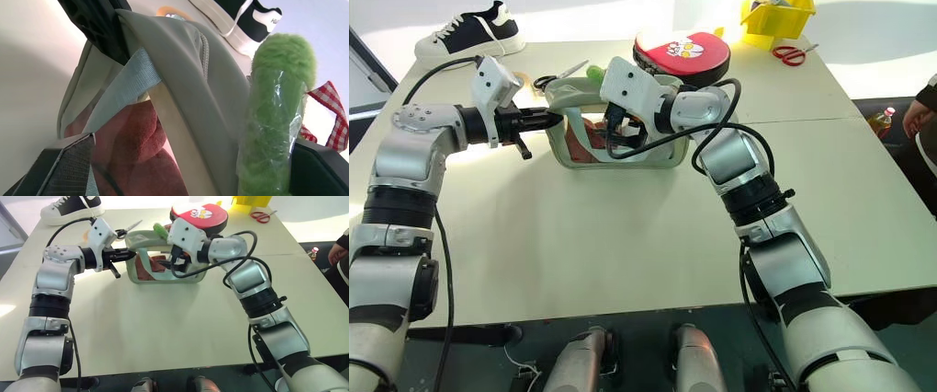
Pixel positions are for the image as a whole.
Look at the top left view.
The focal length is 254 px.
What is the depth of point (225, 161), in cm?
9.2
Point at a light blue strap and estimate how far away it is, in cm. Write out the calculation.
Pixel: (114, 93)
Edges: (89, 117), (152, 63)
Size in the image = √((152 - 89)² + (117 - 63)²) = 83 px
Actual size ≈ 4.2 cm
Distance from the camera = focal length · actual size / size in the image = 254 · 4.2 / 83 = 12.9 cm
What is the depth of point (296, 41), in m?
0.081
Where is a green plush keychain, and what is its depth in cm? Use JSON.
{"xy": [274, 148], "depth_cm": 7.3}
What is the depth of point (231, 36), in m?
0.541
